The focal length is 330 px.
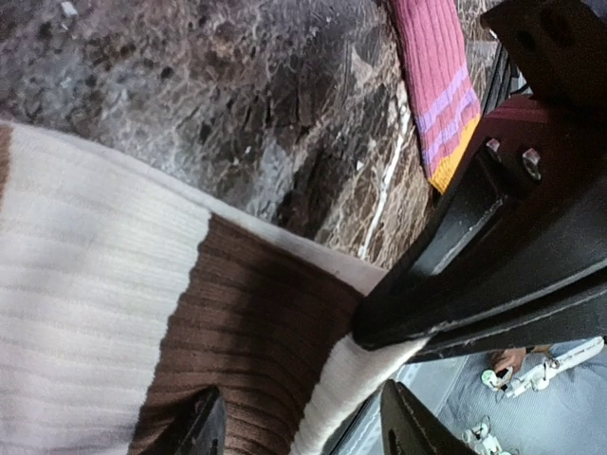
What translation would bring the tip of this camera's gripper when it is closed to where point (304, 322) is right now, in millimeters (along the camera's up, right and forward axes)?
(24, 1, 2)

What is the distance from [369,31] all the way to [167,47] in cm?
8.1

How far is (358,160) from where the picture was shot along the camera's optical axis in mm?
122

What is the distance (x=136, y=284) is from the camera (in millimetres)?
65

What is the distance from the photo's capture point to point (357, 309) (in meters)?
0.089

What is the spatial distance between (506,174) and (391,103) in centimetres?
6.7

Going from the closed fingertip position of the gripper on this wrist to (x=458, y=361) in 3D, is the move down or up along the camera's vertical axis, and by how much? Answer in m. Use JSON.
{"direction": "down", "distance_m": 0.170}

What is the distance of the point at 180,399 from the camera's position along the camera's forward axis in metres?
0.077

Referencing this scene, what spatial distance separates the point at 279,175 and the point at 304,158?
0.037ft

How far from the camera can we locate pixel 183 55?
0.210 feet

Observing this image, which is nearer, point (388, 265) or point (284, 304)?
point (284, 304)

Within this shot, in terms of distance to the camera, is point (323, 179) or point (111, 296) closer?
point (111, 296)

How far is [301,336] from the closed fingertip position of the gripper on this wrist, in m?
0.020

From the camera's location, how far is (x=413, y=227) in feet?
0.574

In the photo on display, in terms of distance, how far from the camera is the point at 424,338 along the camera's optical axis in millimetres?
69

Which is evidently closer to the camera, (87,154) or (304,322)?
(87,154)

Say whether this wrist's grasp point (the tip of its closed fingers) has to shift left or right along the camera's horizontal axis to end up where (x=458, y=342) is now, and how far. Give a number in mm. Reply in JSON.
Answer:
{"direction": "right", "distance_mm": 34}

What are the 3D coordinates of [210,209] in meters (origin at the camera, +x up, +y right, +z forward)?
(0.005, -0.021, 0.078)

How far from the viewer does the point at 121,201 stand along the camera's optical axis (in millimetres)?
60

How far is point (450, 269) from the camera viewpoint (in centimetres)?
6.5

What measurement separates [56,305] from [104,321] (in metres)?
0.012

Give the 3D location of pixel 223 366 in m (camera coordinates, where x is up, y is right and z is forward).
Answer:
(-0.039, -0.021, 0.086)

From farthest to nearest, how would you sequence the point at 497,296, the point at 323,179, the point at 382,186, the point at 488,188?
the point at 382,186
the point at 323,179
the point at 488,188
the point at 497,296

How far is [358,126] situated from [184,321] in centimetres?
8.9

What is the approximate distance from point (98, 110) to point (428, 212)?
179 millimetres

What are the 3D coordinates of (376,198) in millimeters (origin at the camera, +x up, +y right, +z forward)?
(13, 35, 137)

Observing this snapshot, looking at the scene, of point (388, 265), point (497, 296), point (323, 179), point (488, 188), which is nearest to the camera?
point (497, 296)
